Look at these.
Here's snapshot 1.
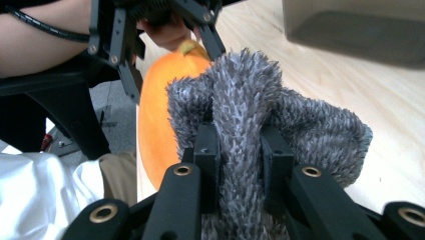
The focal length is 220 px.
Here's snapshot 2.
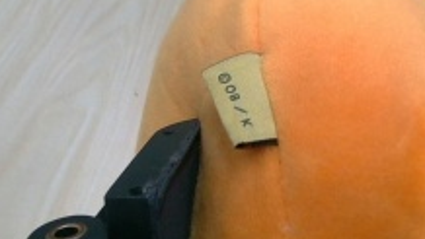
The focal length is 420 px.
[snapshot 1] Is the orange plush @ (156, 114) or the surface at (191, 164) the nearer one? the surface at (191, 164)
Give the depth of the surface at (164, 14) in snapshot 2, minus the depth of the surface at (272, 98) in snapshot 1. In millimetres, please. 200 mm
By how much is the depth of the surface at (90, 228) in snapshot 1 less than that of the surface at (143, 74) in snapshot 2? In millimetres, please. 205 mm
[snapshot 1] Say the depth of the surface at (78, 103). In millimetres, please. 416 mm
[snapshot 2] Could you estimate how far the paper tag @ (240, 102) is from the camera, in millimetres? 80 mm
